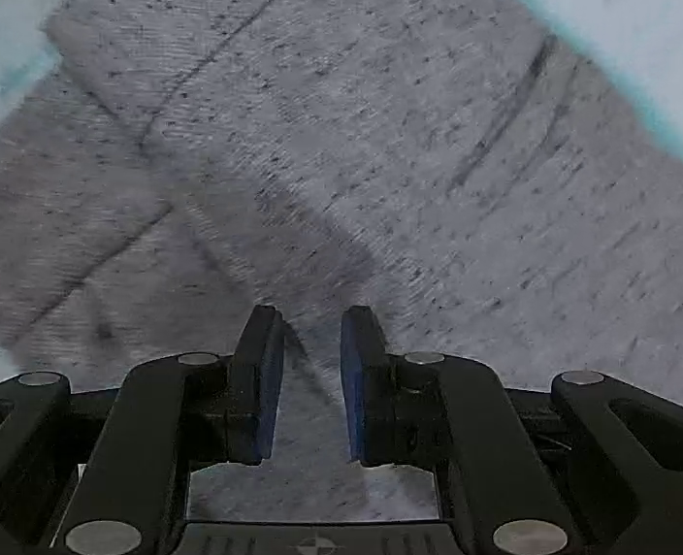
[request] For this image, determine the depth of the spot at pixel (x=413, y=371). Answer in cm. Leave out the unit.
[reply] 11.1
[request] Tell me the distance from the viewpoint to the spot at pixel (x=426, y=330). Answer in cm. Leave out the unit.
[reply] 24.8
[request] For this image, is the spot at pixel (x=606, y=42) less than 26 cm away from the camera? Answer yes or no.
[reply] no
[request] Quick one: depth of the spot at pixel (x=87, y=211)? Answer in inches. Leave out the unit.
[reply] 8.8
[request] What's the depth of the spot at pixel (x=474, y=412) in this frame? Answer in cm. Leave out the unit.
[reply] 9.2
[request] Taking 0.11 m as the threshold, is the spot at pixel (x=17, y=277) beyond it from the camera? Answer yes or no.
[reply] yes
